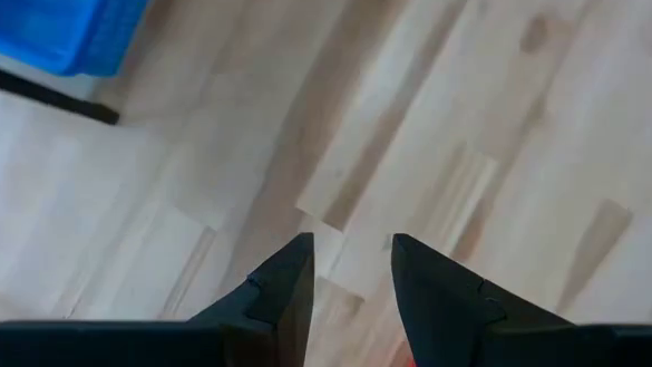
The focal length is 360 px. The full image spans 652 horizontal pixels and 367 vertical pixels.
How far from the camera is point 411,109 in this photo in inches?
11.97

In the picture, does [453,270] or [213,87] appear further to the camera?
[213,87]

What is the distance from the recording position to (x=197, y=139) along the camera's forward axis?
299 mm

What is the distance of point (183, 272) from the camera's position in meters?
0.299

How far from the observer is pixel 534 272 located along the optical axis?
0.306 meters

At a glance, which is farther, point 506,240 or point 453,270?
point 506,240

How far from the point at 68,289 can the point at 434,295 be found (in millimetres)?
329

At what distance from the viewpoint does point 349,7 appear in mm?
303

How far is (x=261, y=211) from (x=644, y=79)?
0.349 metres

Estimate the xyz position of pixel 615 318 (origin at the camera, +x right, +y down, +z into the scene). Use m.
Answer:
(0.252, 0.117, 0.307)

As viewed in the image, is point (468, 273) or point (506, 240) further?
point (506, 240)

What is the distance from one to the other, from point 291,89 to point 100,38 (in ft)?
0.455

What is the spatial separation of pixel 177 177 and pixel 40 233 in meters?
0.122

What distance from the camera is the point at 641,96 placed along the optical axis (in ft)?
1.016

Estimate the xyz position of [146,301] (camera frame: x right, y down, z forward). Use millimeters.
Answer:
(-149, 98, 298)

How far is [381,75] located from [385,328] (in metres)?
0.213

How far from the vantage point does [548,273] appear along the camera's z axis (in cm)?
30.6

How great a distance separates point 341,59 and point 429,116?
3.46 inches

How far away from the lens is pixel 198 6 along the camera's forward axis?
0.299 meters

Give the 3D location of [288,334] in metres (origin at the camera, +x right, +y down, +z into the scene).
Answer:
(-0.007, 0.027, 0.065)

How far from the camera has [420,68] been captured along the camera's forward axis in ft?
0.999
